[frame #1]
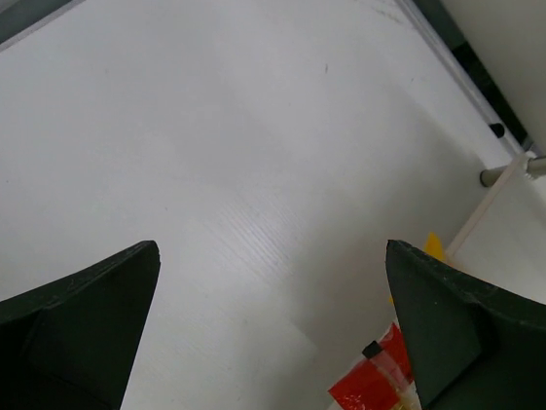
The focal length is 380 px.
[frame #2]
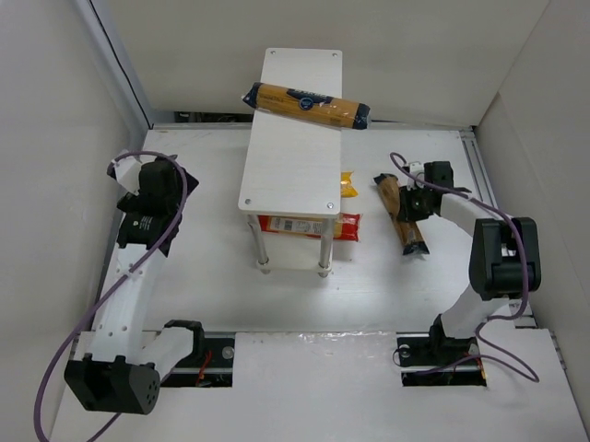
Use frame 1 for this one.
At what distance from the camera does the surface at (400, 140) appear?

481 millimetres

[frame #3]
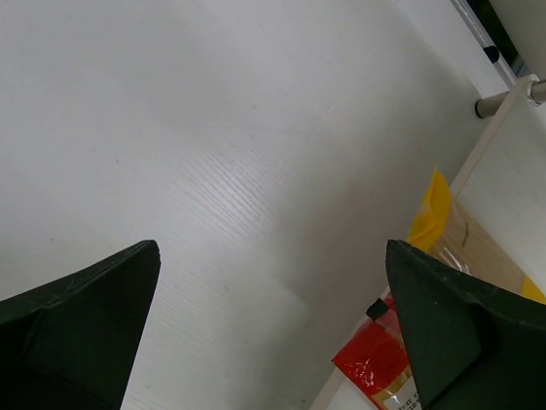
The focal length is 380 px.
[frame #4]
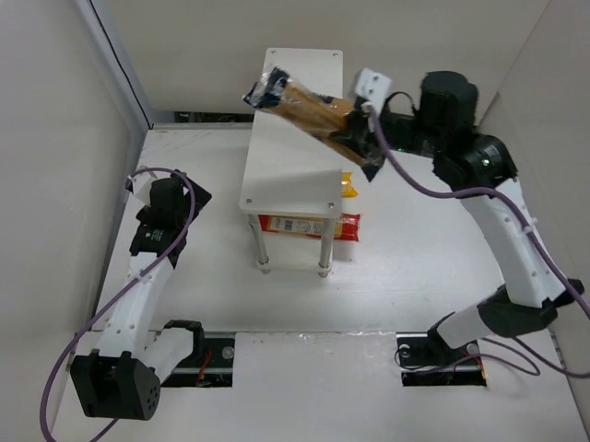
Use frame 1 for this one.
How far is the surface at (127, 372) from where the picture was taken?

124 millimetres

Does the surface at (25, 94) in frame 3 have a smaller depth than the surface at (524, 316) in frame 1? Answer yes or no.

no

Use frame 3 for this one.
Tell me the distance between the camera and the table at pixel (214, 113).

323 millimetres

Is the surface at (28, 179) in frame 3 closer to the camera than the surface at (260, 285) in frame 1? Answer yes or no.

yes

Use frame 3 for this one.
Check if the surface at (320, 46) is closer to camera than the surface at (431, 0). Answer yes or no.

yes

